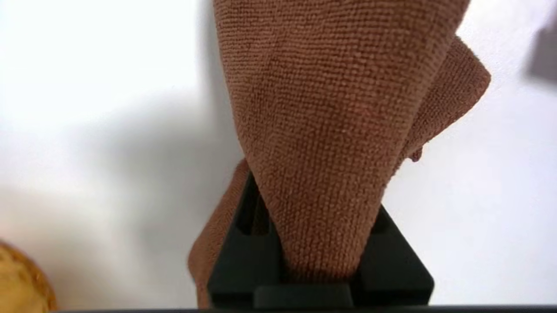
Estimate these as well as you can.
Is point (x=486, y=135) farther from the camera than the basket located at (x=21, y=282), or is it the other way around? Format: JSON -> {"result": "basket located at (x=21, y=282)"}
I need the actual distance from point (x=139, y=76) to point (x=486, y=135), not the on-screen one. Give it in inches. Format: JSON -> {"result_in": 6.9}
How much farther from the camera is point (x=449, y=194) than the towel located at (x=339, y=131)? Give it in inches. Format: JSON -> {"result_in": 3.2}
